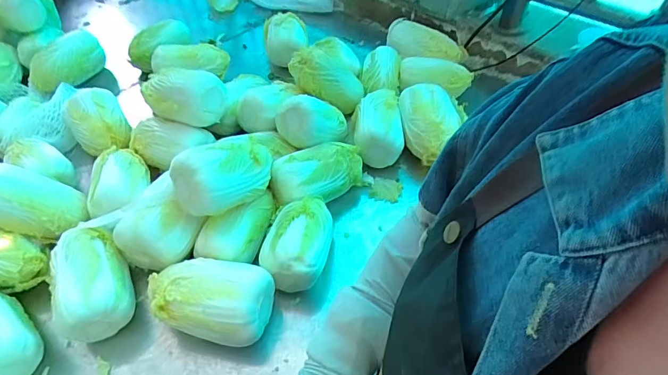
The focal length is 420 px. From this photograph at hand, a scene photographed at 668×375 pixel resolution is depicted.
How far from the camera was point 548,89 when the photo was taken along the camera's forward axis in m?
0.252

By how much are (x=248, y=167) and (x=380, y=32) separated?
604 millimetres

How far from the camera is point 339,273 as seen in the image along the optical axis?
2.180ft

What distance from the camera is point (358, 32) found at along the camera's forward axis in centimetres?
103.0

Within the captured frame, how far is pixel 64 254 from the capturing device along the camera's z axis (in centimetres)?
58.1

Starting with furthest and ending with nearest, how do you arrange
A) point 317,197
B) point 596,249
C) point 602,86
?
1. point 317,197
2. point 602,86
3. point 596,249

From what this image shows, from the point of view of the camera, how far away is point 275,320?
62.8 cm

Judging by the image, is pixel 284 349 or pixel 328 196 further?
pixel 328 196

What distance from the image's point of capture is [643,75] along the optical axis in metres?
0.210

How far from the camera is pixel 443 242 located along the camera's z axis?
0.949 feet

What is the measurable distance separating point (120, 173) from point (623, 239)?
68.1cm

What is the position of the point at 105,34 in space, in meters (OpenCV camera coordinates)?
(-0.661, -0.442, 1.209)

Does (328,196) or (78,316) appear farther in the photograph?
(328,196)

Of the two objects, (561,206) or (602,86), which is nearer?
(561,206)

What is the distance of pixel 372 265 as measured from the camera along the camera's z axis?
0.415 meters

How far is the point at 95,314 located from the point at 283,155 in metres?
0.370

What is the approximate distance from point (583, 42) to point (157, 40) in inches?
36.69

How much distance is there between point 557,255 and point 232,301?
435mm

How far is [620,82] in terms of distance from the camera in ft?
0.711

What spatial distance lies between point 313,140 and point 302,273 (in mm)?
245

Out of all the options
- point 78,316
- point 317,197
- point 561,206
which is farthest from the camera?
point 317,197

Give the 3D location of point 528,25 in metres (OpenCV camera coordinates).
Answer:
(0.433, -0.361, 0.930)

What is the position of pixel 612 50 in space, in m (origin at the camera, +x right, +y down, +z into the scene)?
(0.154, -0.076, 0.231)
